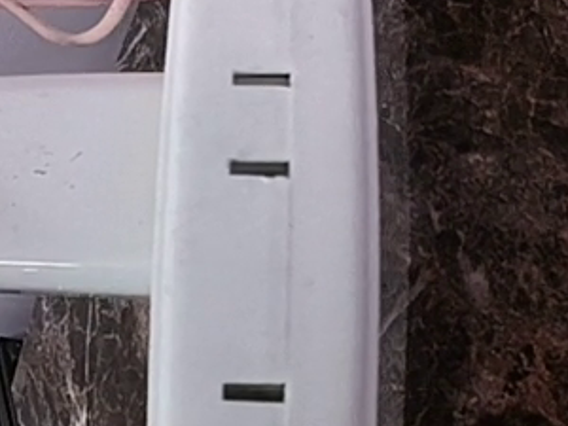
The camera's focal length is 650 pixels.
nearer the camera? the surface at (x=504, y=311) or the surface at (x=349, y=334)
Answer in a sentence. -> Pretty sure it's the surface at (x=349, y=334).
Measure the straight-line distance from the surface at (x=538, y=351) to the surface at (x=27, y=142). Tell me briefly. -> Roughly 10.8 cm in a straight line.
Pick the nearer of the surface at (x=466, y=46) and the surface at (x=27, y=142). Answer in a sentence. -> Pretty sure it's the surface at (x=27, y=142).
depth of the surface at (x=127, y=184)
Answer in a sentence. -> That's 10.1 cm.
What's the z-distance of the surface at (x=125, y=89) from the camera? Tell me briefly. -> Maybe 10.7 cm.
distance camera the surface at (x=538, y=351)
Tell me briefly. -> About 12.6 cm from the camera.
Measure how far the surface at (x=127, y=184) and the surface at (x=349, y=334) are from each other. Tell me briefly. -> Roughly 4.4 cm in a straight line.
